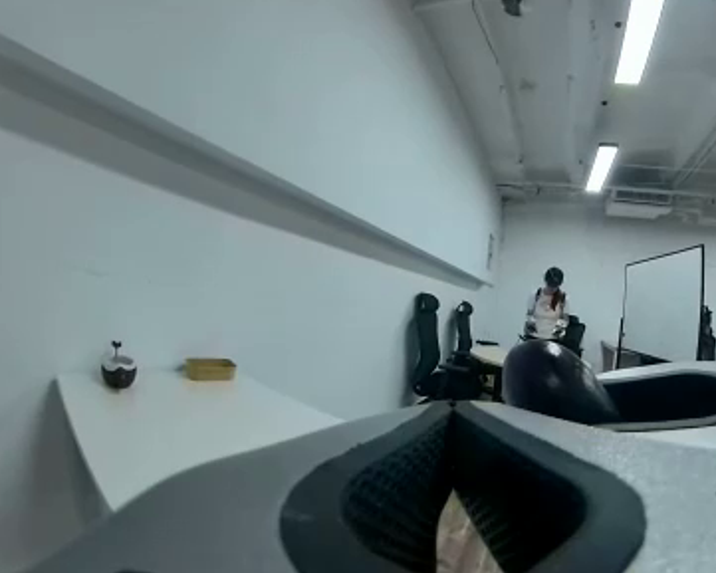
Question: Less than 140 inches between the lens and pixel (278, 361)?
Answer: Yes

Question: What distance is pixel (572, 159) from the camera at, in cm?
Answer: 304.6 centimeters

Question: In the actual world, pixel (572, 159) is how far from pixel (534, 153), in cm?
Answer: 54.3 centimeters

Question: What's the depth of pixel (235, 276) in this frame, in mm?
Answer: 1201 millimeters

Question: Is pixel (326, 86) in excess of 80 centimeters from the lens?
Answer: Yes

